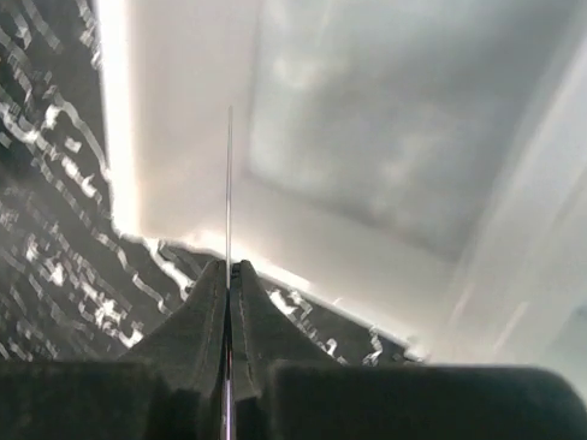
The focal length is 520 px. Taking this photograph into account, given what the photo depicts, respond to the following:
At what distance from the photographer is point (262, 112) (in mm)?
219

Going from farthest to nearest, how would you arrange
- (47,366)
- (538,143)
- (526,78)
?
(526,78)
(538,143)
(47,366)

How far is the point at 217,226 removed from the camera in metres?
0.22

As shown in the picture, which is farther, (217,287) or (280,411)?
(217,287)

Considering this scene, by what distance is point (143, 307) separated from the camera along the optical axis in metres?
0.35

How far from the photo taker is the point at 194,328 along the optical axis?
94 millimetres

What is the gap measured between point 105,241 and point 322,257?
18.2 cm

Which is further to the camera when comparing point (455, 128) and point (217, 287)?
point (455, 128)

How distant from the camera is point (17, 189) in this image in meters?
0.35

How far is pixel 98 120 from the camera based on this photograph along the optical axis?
27.2cm

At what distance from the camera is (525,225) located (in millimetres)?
112

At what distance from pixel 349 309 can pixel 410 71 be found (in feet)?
0.29

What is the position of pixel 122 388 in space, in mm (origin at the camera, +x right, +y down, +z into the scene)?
(-11, 11, 32)

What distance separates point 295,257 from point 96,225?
175 millimetres

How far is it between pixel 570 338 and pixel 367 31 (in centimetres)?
13.0

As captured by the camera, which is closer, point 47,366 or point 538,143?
point 47,366

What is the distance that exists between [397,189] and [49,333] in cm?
37.7

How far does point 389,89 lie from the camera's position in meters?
0.19

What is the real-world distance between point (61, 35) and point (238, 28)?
119mm

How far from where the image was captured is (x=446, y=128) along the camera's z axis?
18.8cm

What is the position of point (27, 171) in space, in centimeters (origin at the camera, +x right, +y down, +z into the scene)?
(-17.9, -3.3, 33.2)

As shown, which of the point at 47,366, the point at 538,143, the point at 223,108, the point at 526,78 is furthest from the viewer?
the point at 223,108

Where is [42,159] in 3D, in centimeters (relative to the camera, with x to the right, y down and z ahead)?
(-16.0, -3.9, 31.5)
